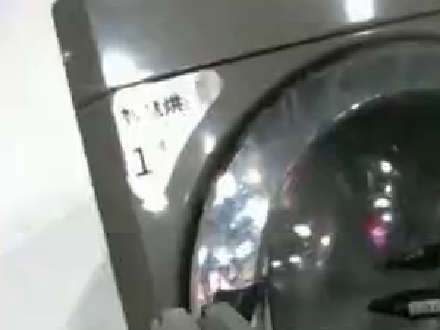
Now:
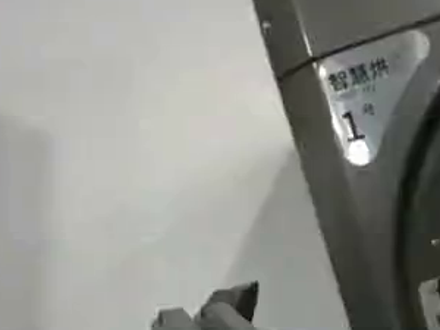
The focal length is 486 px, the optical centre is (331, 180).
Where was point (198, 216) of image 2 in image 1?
[50, 234]
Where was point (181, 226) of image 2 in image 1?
[29, 244]
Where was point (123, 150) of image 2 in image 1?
out of view
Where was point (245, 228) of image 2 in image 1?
[101, 247]
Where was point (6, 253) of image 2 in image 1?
out of view
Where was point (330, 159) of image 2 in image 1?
[119, 192]
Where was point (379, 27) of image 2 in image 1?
[177, 65]
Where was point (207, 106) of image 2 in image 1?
[68, 119]
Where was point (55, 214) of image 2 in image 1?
out of view
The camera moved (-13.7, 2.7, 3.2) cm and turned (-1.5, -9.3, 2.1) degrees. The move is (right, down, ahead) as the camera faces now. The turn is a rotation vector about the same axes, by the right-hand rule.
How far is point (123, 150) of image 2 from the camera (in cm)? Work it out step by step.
Match in image 1: out of view, so can't triangulate
Depth by eye ~ 123.4 cm
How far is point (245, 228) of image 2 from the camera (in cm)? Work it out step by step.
Match in image 1: (101, 247)
Lens distortion: small
Without the rotation = (101, 247) rotated by (1.5, 9.3, -2.1) degrees = (194, 237)
Shift in x = 194 - 245 = -51 px
Pixels from centre = 194 - 331 = -137 px
Depth = (focal length * move right - pixels from centre * move ahead) / shift = (486 * (-13.7) - (-137) * 3.2) / (-51) = (-6658.2 - (-438.4)) / (-51) = -6219.8 / (-51) = 122.0 cm
